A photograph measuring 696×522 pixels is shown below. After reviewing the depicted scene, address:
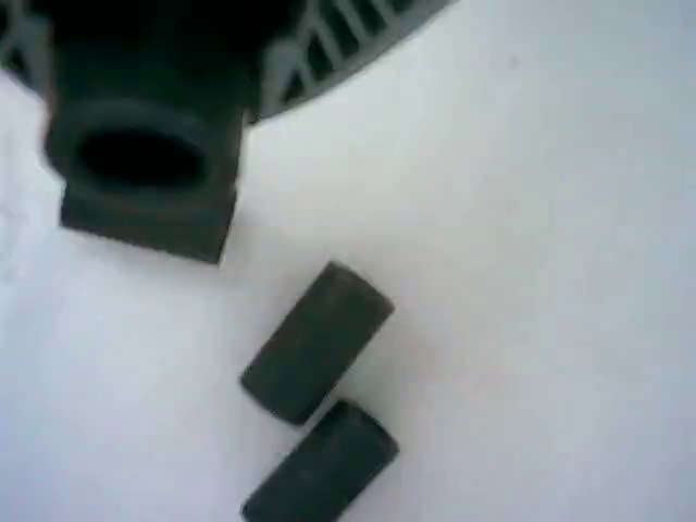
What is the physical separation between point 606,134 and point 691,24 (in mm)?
105

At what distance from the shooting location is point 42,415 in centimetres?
24.1

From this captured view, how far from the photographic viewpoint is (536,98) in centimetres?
29.4

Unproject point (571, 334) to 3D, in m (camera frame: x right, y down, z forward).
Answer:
(0.123, 0.044, 0.266)

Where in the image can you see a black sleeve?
(315,344)

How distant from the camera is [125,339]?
0.826ft

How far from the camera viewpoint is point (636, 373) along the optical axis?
0.264 metres

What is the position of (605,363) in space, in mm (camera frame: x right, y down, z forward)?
(140, 59, 264)

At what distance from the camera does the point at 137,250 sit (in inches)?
10.30

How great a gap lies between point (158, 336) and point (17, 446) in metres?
0.082

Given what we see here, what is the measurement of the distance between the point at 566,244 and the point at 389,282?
102mm

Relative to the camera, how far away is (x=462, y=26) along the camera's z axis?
0.990 feet

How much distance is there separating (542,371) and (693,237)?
0.120 metres

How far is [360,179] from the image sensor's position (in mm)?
277

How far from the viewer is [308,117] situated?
28.3 centimetres
